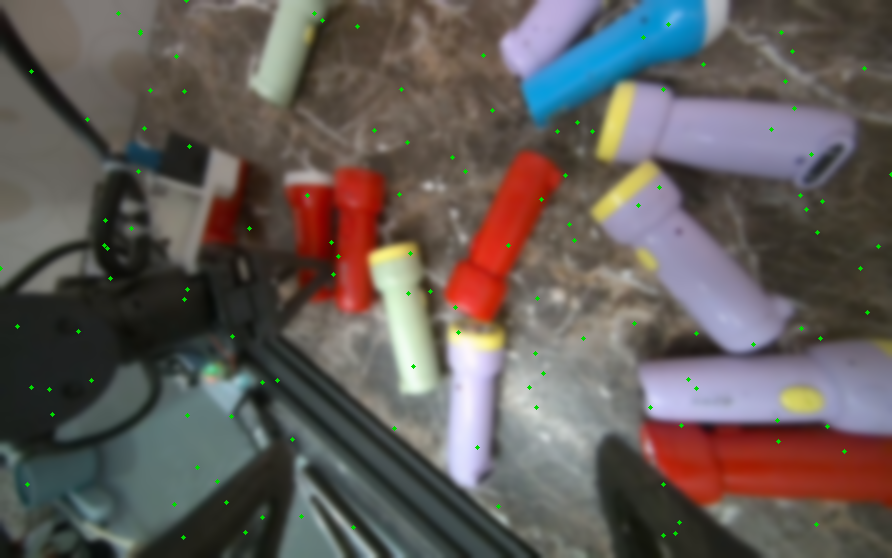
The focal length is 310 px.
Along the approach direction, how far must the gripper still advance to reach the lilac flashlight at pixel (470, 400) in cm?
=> 11.4 cm.
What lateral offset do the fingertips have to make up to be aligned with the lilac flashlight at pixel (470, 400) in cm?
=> Right 1.9 cm.
